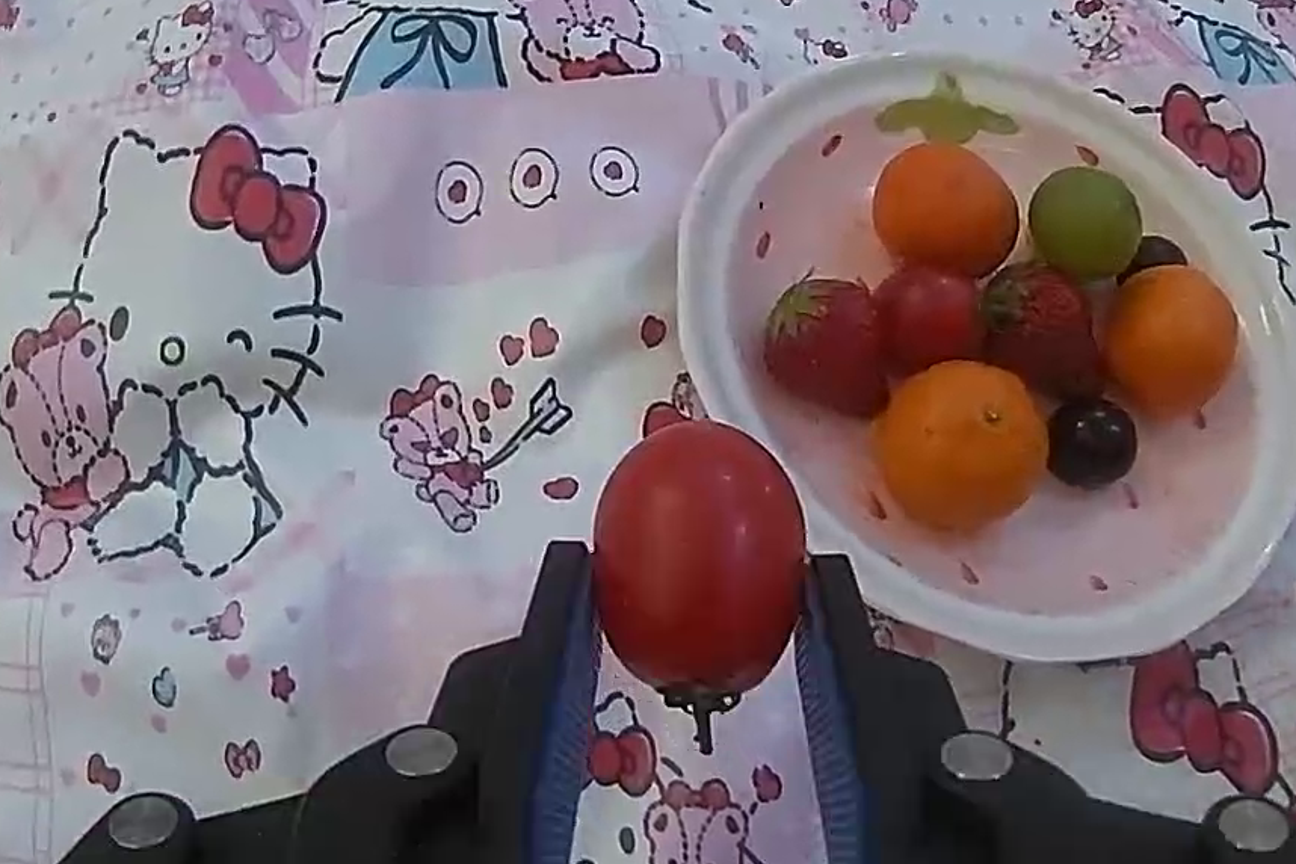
**Question:** Were the two exactly the same model, which would appear bigger in this gripper's view, the cherry tomato at [700, 521] or the strawberry at [825, 351]?
**Answer:** the cherry tomato

**Question:** If the camera's view of one object were obstructed by the other after lining them up, which would be getting obstructed, the cherry tomato at [700, 521] or the strawberry at [825, 351]?
**Answer:** the strawberry

